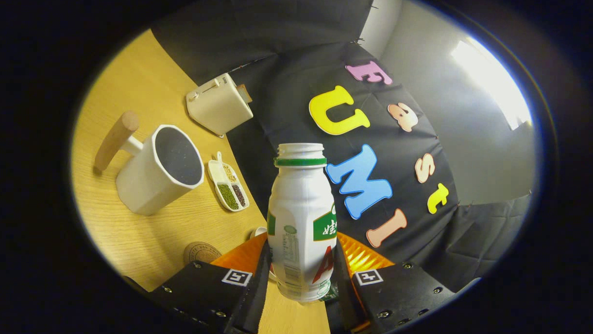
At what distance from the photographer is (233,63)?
0.633m

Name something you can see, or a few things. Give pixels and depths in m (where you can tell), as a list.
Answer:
- wooden peg handle [117,141]
- light wooden bench [135,87]
- round brown cork coaster [202,252]: 0.166 m
- cream toaster [219,105]: 0.379 m

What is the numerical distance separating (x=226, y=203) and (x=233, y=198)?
47 mm

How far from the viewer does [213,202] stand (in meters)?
0.299

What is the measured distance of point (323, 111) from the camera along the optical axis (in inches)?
28.73

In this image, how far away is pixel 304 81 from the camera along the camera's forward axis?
0.735 metres

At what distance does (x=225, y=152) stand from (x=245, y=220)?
0.299 metres

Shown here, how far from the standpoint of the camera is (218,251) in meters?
0.204

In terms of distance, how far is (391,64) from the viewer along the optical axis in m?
0.755

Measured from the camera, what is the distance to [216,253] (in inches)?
7.71

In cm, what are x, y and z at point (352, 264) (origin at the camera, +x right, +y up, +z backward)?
(3.7, -7.4, -8.2)

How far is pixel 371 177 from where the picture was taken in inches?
27.82

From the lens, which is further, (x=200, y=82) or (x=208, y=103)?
(x=200, y=82)

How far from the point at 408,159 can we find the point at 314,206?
0.859m

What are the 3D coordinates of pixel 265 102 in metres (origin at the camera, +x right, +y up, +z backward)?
(-0.158, 0.368, -0.730)

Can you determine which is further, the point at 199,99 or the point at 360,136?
the point at 360,136

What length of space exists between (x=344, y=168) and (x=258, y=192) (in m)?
0.417

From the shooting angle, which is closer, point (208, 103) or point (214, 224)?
point (214, 224)
